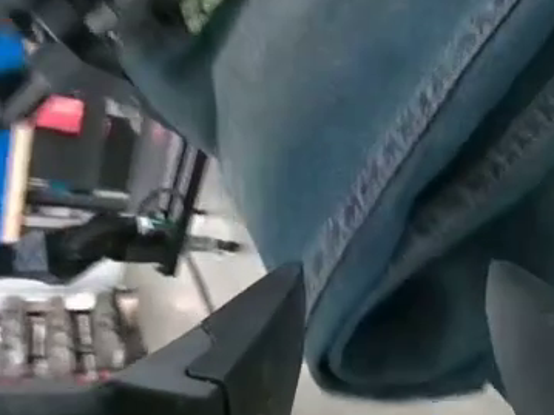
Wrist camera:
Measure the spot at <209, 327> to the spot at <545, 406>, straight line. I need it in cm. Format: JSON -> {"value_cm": 5.4}
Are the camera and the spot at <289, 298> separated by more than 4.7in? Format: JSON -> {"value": false}
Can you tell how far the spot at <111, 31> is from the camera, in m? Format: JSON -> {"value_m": 0.255}
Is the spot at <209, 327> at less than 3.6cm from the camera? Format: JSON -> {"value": false}
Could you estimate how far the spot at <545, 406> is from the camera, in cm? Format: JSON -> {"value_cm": 7.5}
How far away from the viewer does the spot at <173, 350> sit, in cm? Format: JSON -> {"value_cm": 7.0}
